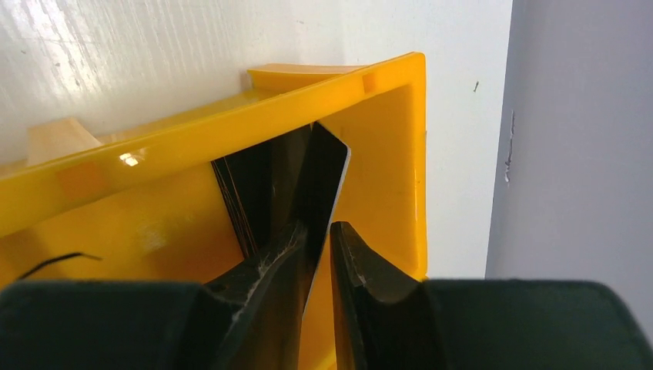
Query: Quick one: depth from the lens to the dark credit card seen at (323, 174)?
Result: 13.3 centimeters.
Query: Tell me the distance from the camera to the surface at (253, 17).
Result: 16.1 centimeters.
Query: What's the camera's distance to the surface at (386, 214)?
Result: 16.6 centimeters.
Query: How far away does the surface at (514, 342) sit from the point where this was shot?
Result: 3.0 centimeters.
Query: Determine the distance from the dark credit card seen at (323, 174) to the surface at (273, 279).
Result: 6.2 centimeters.
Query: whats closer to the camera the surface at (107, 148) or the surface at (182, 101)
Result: The surface at (107, 148).
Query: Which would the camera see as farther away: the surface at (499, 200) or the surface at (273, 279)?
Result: The surface at (499, 200).
